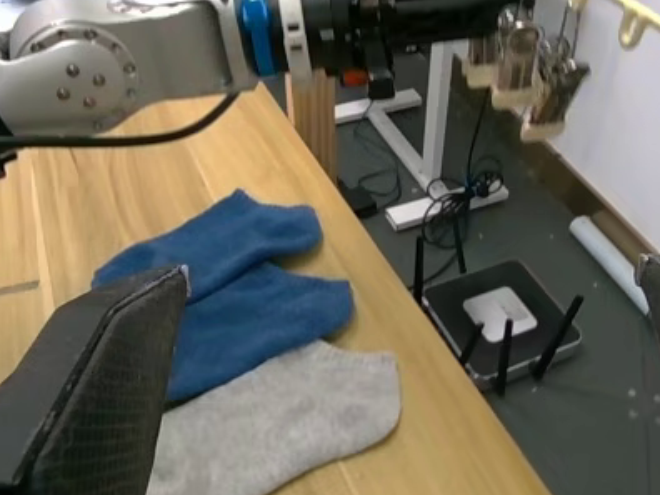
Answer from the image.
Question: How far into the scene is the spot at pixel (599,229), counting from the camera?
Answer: Around 140.1 cm.

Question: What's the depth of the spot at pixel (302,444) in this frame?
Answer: About 40.5 cm.

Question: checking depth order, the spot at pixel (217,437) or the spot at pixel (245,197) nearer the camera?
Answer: The spot at pixel (217,437) is in front.

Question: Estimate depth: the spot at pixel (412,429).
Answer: 41.7 cm or so.

